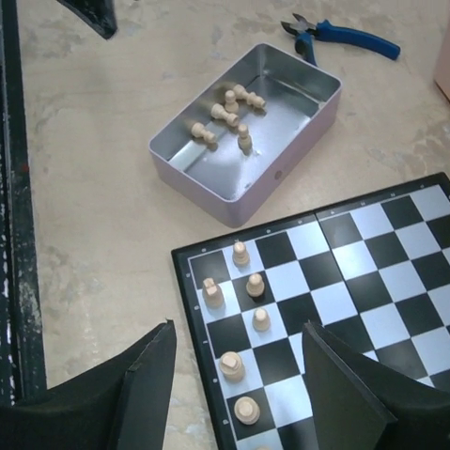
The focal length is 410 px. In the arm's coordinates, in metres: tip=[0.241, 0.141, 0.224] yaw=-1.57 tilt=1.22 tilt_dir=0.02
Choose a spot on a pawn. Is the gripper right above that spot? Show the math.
Pawn: pixel (220, 114)
Going straight down, the gripper lands at: (252, 392)
Gap right in the picture ≈ -0.031 m
Gap up in the picture ≈ 0.294 m
Picture right, in the arm's axes = (cos(yaw), sin(yaw)) = (cos(-1.57), sin(-1.57)) = (0.001, -1.000)
Picture up, in the arm's axes = (-sin(yaw), cos(yaw)) = (1.000, 0.001)
Move = gap right * picture right + gap up * picture up = -0.031 * (0.001, -1.000) + 0.294 * (1.000, 0.001) = (0.294, 0.031) m
Goal = tip + move = (0.241, 0.141) + (0.294, 0.031) = (0.535, 0.172) m
Length of the move = sqrt(0.294^2 + 0.031^2) = 0.296 m
Lined up (within 0.02 m)? 0.296 >= 0.02, so no
